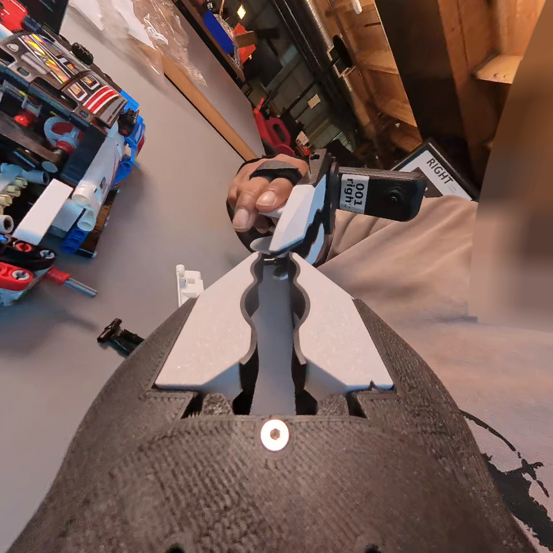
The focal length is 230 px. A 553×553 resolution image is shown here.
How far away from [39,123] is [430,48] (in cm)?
471.5

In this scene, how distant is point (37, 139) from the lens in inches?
4.59

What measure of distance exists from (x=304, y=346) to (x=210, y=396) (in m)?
0.031

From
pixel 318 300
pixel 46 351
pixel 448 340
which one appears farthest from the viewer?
pixel 448 340

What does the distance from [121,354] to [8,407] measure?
4.8 cm

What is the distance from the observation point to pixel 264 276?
0.348m

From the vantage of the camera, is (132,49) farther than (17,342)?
Yes

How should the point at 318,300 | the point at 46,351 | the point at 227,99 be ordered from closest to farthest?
the point at 318,300, the point at 46,351, the point at 227,99

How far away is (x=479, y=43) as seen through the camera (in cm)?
299.7

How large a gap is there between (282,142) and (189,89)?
980 millimetres

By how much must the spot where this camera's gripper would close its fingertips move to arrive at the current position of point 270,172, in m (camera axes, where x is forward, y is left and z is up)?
(0.039, 0.005, 0.071)

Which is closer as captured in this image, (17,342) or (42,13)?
(17,342)

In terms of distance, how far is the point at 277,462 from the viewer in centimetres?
4.6

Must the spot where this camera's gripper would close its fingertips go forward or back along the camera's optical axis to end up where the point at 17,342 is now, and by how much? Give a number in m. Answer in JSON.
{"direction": "back", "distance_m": 0.044}

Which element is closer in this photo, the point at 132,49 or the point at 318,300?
the point at 318,300

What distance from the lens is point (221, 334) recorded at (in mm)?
79

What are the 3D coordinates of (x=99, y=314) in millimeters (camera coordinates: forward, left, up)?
(143, 109, -24)

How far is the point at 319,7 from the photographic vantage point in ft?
15.734

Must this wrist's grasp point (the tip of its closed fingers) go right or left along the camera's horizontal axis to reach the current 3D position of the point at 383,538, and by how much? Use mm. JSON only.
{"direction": "right", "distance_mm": 17}

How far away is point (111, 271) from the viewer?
0.539ft

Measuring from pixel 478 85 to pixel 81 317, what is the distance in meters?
5.120

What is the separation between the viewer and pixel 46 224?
0.344 ft

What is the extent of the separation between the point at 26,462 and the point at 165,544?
0.103 meters

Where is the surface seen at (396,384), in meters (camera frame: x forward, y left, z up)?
(0.065, -0.033, -0.030)

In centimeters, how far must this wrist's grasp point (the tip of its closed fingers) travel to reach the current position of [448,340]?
21.3

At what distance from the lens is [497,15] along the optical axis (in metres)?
2.778

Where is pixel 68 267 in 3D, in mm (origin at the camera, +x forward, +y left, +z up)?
(144, 129, 6)
